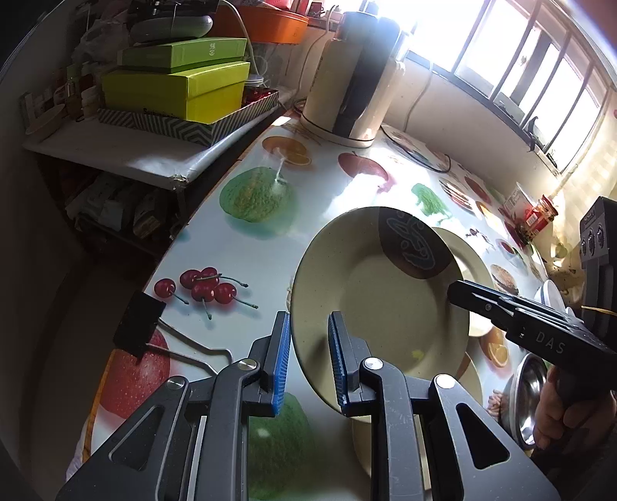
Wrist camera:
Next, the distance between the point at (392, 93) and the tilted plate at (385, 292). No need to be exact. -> 0.35 metres.
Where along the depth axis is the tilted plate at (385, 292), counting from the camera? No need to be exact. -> 0.15 metres.
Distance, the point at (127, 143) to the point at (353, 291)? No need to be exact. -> 0.39 metres.
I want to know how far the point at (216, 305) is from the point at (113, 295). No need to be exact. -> 0.78 metres.
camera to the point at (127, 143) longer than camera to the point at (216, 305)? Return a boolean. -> True
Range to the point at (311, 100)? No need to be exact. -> 0.34 metres.
